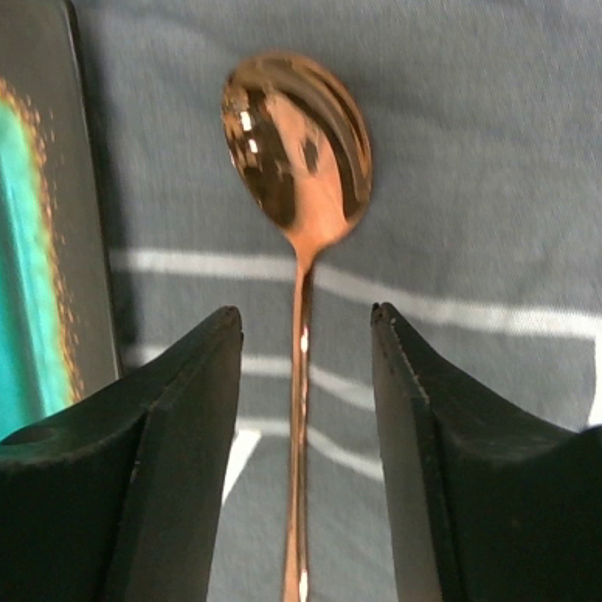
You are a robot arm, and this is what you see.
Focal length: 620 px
[request] Reading the photo right to left like a line of Arabic text, do you come to the cloth near (x=574, y=44) after or before the photo's centre?
1) before 2) after
[reply] 1
[request] To centre the cloth near (x=574, y=44) in the frame, would a right or left pan of the camera help?
1) left 2) right
[reply] 2
